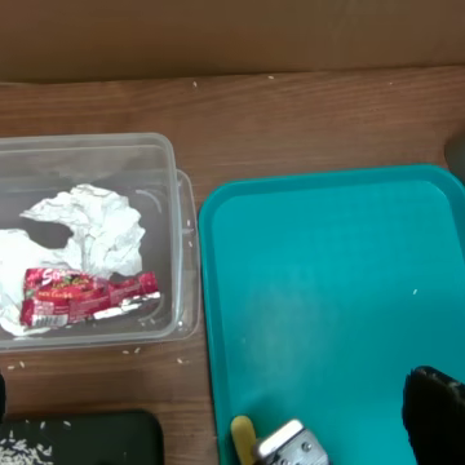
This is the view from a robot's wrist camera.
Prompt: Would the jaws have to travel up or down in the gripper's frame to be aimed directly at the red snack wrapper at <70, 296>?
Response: down

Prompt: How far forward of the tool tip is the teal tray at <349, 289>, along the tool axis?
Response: approx. 30.9 centimeters

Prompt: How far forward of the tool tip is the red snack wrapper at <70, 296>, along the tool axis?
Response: approx. 27.4 centimeters

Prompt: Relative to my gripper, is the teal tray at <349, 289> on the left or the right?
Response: right

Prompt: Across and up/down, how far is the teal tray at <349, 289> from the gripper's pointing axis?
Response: right by 15.4 centimeters, then down by 18.2 centimeters

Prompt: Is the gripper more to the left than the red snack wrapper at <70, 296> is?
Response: nope

